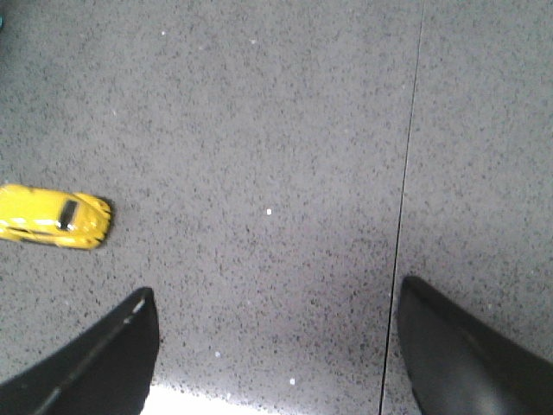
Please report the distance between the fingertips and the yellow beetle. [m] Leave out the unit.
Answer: 0.296
